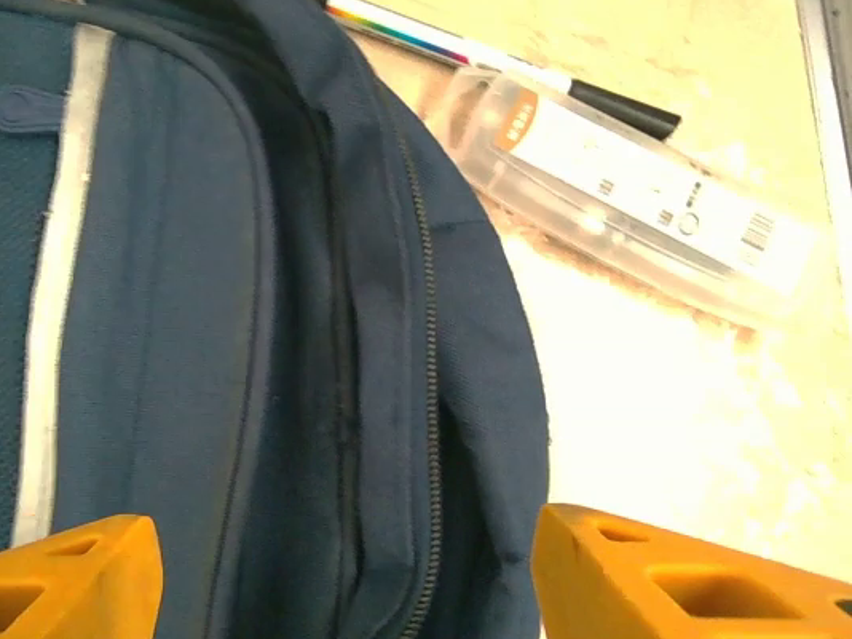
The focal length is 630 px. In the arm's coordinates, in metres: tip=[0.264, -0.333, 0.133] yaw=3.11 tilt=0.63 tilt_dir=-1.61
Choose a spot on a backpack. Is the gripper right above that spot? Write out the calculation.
Backpack: pixel (161, 270)
Where the gripper would land: (347, 498)
Error right in the picture ≈ -0.049 m
Error up in the picture ≈ 0.057 m
Picture right, in the arm's axes = (cos(yaw), sin(yaw)) = (cos(3.11), sin(3.11)) = (-1.000, 0.032)
Picture up, in the arm's axes = (-sin(yaw), cos(yaw)) = (-0.032, -1.000)
Move = error right × picture right + error up × picture up = -0.049 × (-1.000, 0.032) + 0.057 × (-0.032, -1.000) = (0.047, -0.059) m
Goal = tip + move = (0.264, -0.333) + (0.047, -0.059) = (0.311, -0.392) m
Distance to move = √(0.047² + (-0.059)²) = 0.075 m
Lined up (within 0.02 m)? 0.075 ≥ 0.02, so no
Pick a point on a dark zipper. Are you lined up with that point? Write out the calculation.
Dark zipper: pixel (431, 443)
Where the gripper would land: (347, 498)
Error right in the picture ≈ 0.019 m
Error up in the picture ≈ 0.014 m
Picture right, in the arm's axes = (cos(yaw), sin(yaw)) = (cos(3.11), sin(3.11)) = (-1.000, 0.032)
Picture up, in the arm's axes = (-sin(yaw), cos(yaw)) = (-0.032, -1.000)
Move = error right × picture right + error up × picture up = 0.019 × (-1.000, 0.032) + 0.014 × (-0.032, -1.000) = (-0.019, -0.013) m
Goal = tip + move = (0.264, -0.333) + (-0.019, -0.013) = (0.245, -0.346) m
Distance to move = √((-0.019)² + (-0.013)²) = 0.023 m
Lined up (within 0.02 m)? 0.023 ≥ 0.02, so no
